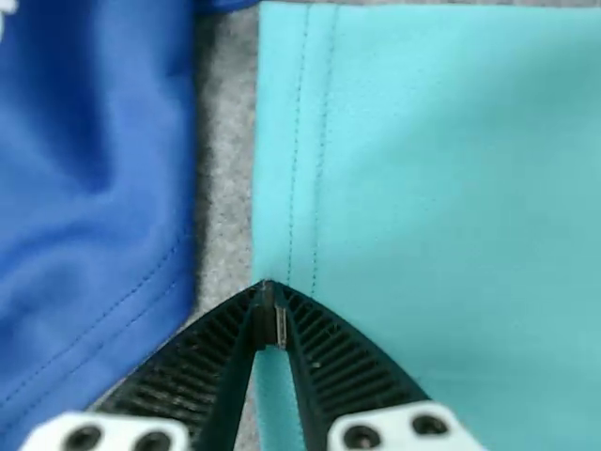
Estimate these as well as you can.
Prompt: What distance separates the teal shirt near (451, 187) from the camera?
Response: Roughly 114 mm.

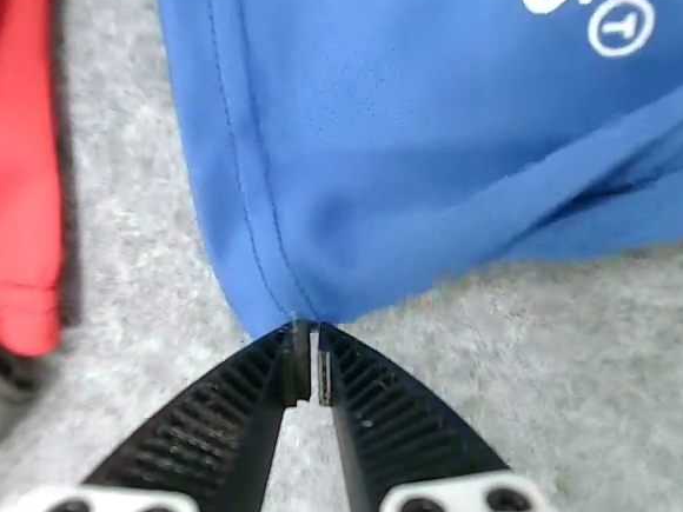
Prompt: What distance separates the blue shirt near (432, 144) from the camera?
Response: Roughly 126 mm.

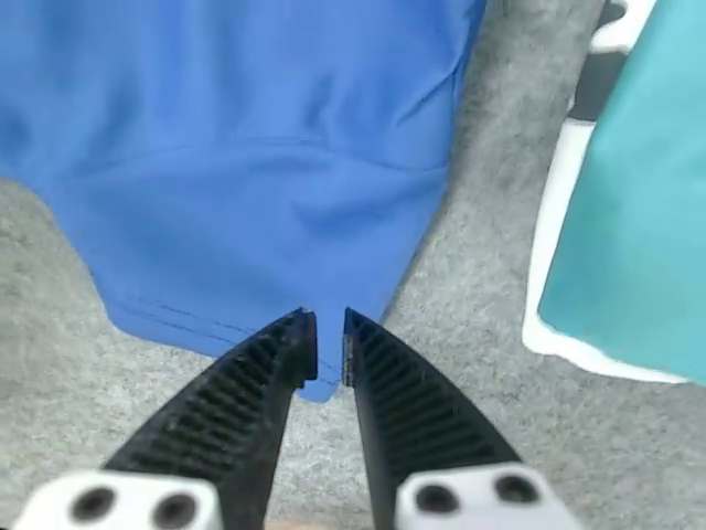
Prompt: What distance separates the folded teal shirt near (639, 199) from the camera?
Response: Roughly 132 mm.

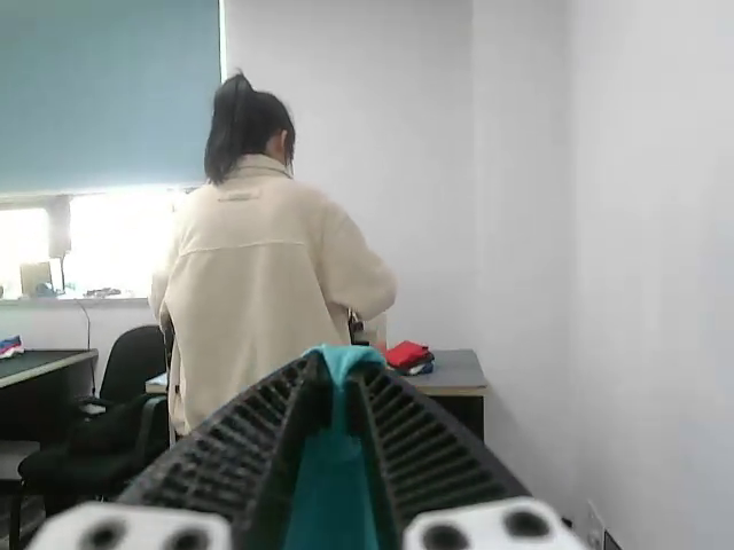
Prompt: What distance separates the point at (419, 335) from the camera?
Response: Roughly 1916 mm.

